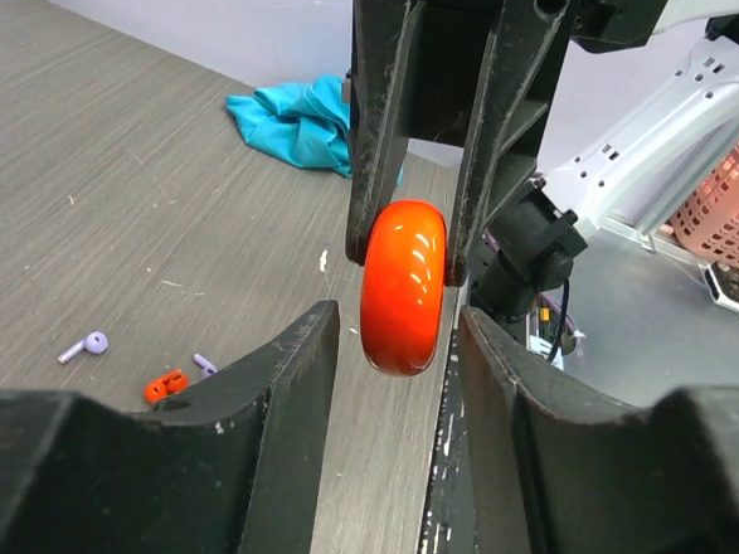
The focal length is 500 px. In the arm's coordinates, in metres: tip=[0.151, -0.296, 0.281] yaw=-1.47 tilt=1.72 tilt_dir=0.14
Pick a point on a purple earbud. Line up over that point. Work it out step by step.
Purple earbud: pixel (87, 346)
Where the gripper would land: (395, 312)
Gap right in the image ~ -0.170 m
Gap up in the image ~ 0.131 m (measured parallel to the ground, though from here the point appears below the landing spot)
Image right, in the arm's axes = (cos(yaw), sin(yaw)) = (cos(-1.47), sin(-1.47)) = (0.101, -0.995)
Image up, in the arm's axes = (-sin(yaw), cos(yaw)) = (0.995, 0.101)
Move = gap right * image right + gap up * image up = -0.170 * (0.101, -0.995) + 0.131 * (0.995, 0.101) = (0.113, 0.182) m
New position = tip + move = (0.151, -0.296) + (0.113, 0.182) = (0.264, -0.114) m
Distance to move = sqrt(0.113**2 + 0.182**2) = 0.214 m
Lined up to begin with (within 0.02 m)? 0.214 >= 0.02, so no
